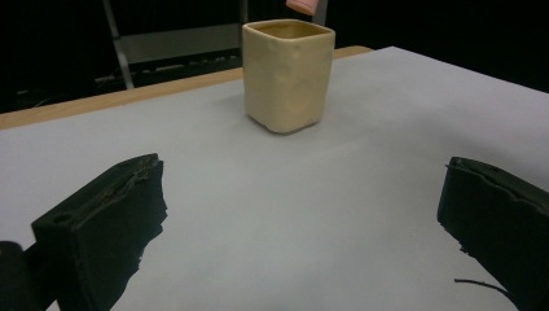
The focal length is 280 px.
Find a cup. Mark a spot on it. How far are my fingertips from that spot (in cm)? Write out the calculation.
Where the fingertips would meet: pixel (298, 174), depth ≈ 11.4 cm
Cup: pixel (289, 71), depth ≈ 28.6 cm
Forward = object depth − fingertip depth = 28.6 − 11.4 = 17.2 cm
Right of the fingertips ≈ 0.5 cm
Down from the fingertips ≈ -9.3 cm
Distance = √(forward² + right² + down²) = √(17.2² + 0.5² + (-9.3)²) = 19.6 cm
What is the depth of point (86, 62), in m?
1.44
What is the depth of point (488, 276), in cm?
19.9
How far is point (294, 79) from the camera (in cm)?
29.2
